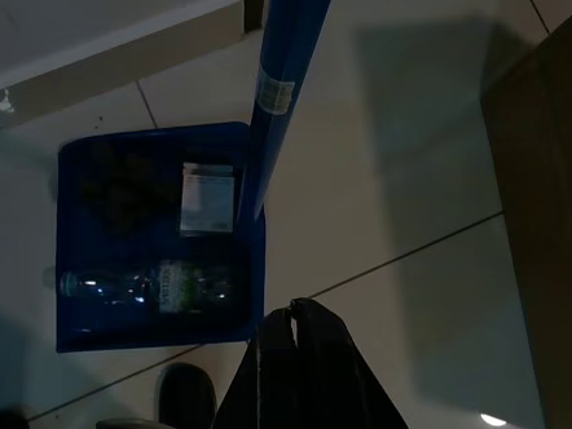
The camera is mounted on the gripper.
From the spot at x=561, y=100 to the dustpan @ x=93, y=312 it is 0.596 meters.
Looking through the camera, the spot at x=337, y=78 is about 0.735 meters away.
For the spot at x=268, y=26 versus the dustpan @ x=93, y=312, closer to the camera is the spot at x=268, y=26.
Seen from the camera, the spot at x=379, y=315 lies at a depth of 0.690 meters.
